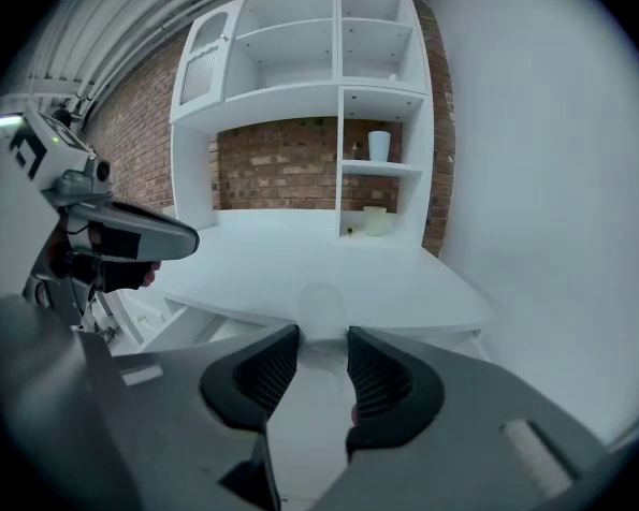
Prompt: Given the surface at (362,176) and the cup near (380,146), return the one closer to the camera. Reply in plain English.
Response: The nearer one is the cup near (380,146).

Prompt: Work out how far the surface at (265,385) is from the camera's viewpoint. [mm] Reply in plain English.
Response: Maybe 66 millimetres.

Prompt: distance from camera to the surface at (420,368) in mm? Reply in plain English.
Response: Looks like 47 millimetres.

